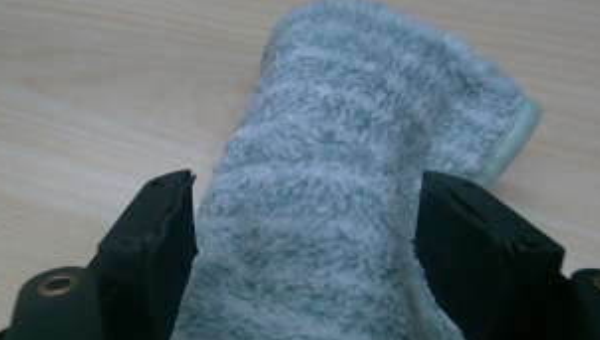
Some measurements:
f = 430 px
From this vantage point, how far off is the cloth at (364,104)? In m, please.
0.130 m, roughly.
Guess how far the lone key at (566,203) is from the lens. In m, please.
There isn't a lone key in this view.
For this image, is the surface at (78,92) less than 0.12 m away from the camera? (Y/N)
N
